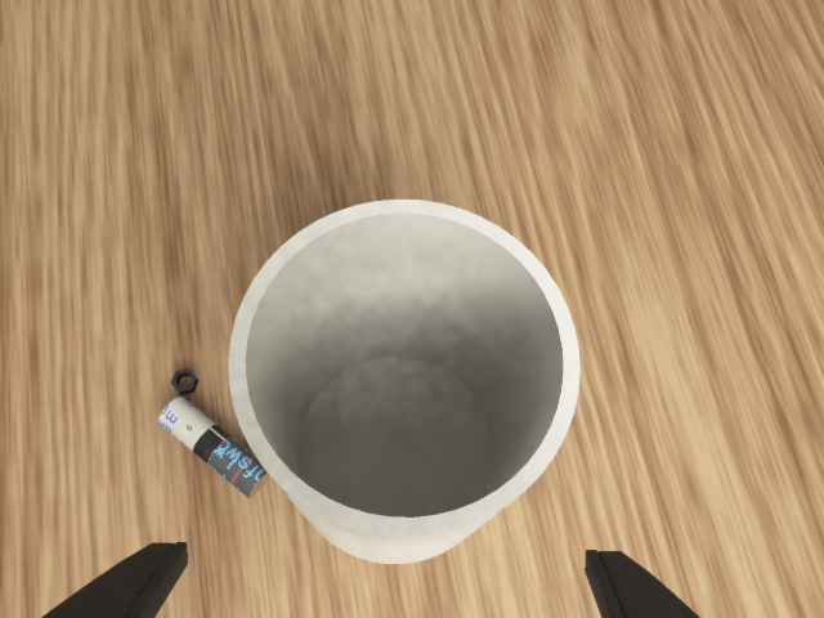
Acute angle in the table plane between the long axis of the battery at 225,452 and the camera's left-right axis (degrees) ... 38
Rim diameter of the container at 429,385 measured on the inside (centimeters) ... 8.3
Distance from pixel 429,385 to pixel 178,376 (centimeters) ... 10.8
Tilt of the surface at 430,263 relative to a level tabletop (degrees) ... 90
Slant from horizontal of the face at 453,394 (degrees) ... 0
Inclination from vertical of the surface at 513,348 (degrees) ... 0
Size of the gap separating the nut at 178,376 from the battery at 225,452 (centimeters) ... 0.3
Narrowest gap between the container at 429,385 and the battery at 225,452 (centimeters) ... 0.6
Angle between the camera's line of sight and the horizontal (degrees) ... 69
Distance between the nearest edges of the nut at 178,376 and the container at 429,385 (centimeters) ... 4.5
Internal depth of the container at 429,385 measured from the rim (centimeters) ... 13.3
